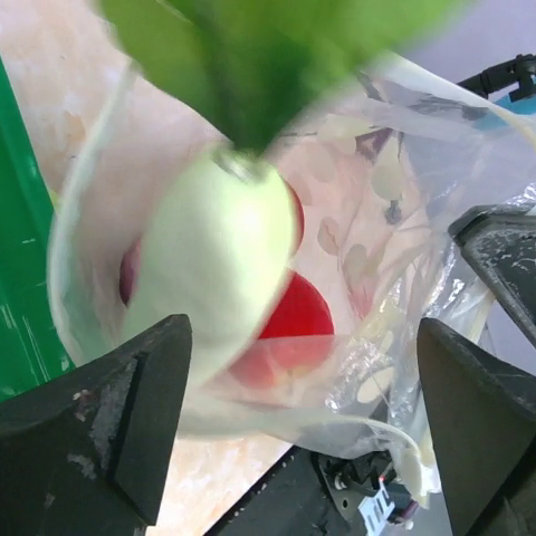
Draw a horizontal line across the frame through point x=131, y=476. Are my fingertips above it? Yes.
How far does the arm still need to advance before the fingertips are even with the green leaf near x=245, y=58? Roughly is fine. I'd say 3 centimetres.
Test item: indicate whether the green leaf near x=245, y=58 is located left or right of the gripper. left
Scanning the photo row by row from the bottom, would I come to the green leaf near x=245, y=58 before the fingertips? No.
